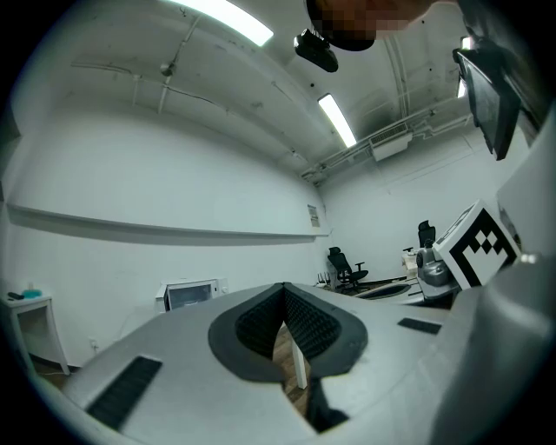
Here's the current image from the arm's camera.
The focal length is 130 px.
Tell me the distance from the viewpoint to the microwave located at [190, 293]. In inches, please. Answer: 26.2 inches
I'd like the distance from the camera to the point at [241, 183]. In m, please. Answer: 1.747 meters
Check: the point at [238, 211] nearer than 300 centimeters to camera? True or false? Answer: true
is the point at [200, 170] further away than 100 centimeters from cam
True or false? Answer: true
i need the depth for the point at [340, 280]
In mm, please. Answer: 2400 millimeters
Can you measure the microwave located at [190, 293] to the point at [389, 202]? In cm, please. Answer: 350.1 centimeters
